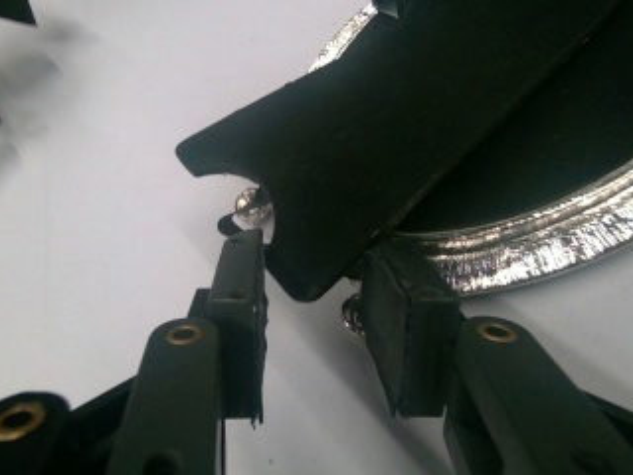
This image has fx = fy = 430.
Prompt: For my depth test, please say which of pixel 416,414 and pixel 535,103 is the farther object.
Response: pixel 535,103

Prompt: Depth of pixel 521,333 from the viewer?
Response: roughly 0.070m

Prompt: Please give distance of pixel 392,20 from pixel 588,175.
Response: roughly 0.087m

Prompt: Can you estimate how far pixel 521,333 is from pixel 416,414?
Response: roughly 0.023m

